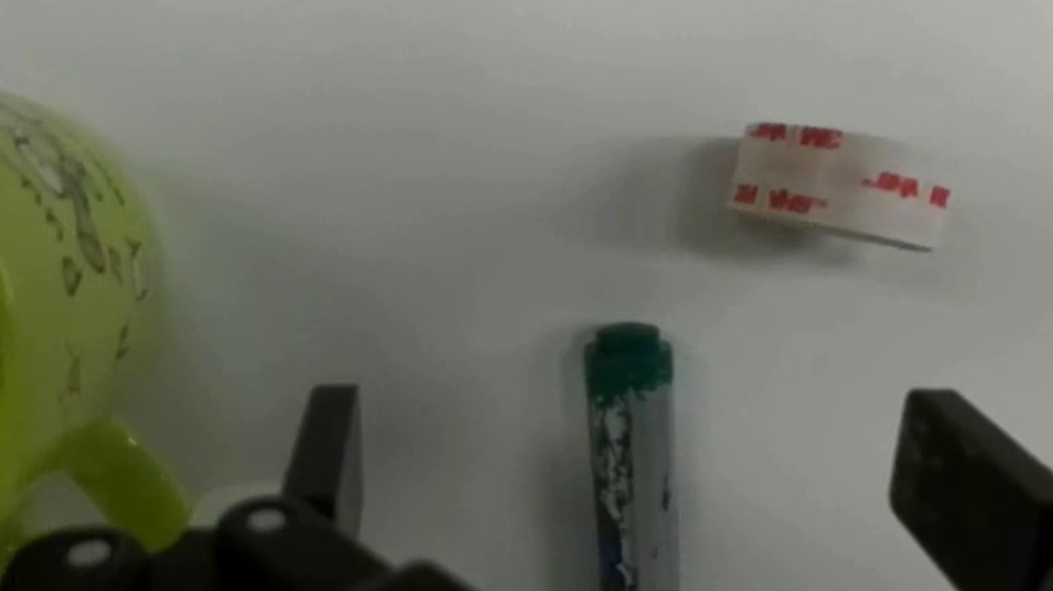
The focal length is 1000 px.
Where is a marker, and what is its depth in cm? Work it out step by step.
Position in the image: (631, 485)
Edge pixels: (590, 481), (673, 478)
Size in pixels = sqrt((673 - 590)**2 + (481 - 478)**2) = 83 px
Real size ~ 1.9 cm
Distance from the camera = focal length * real size / size in pixels = 1000 * 1.9 / 83 = 22.9 cm
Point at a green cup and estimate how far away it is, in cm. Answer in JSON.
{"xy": [92, 220], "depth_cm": 17.6}
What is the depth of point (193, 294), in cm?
22.5
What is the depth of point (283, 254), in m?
0.23
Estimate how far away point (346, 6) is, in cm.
21.9
